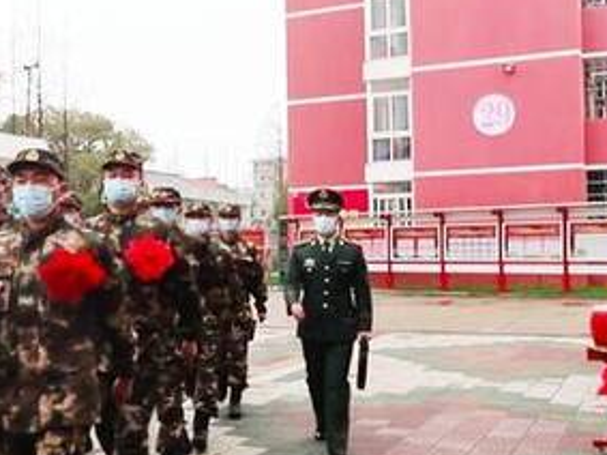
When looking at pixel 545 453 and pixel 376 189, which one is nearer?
pixel 545 453

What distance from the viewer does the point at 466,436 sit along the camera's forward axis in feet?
22.4

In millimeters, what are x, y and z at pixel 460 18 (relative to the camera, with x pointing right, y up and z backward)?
(4361, 5849, -24269)

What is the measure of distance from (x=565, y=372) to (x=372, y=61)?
17.1 meters

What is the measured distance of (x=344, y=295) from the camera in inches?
242

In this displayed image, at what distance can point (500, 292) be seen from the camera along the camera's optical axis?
21.1 m

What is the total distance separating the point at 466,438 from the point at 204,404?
2.10 meters

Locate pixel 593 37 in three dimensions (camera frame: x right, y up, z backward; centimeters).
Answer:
(800, 524, -2420)

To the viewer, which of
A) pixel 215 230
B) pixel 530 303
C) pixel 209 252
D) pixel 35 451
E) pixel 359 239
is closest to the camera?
pixel 35 451

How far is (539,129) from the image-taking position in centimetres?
2329

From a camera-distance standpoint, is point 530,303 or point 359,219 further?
point 359,219

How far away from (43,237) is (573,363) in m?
8.74

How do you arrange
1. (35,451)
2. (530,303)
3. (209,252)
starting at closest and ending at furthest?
(35,451)
(209,252)
(530,303)

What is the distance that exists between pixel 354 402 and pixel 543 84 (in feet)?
55.7

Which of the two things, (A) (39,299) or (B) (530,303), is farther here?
(B) (530,303)

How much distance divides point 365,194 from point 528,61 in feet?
20.1

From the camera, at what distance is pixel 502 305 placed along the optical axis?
18712 mm

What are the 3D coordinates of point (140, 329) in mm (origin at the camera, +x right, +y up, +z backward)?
(-927, -579, -4731)

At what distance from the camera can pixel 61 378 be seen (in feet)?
10.8

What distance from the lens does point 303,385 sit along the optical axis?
30.9 ft

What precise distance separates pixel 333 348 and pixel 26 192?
311 centimetres

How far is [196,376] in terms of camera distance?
251 inches

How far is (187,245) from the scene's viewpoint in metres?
4.94
